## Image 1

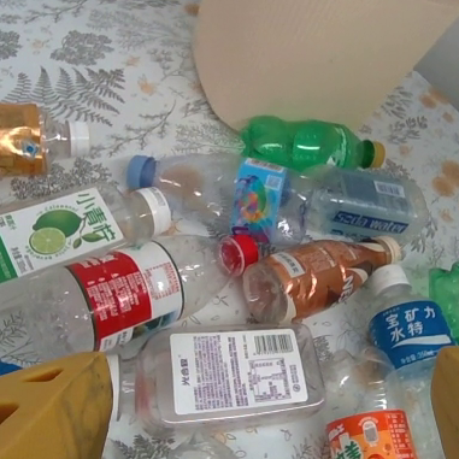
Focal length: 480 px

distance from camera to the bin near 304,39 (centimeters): 40
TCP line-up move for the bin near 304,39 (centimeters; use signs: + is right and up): (3, 2)
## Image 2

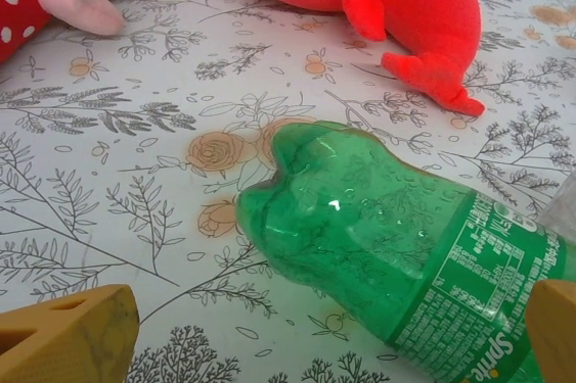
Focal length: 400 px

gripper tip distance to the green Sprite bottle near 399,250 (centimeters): 3
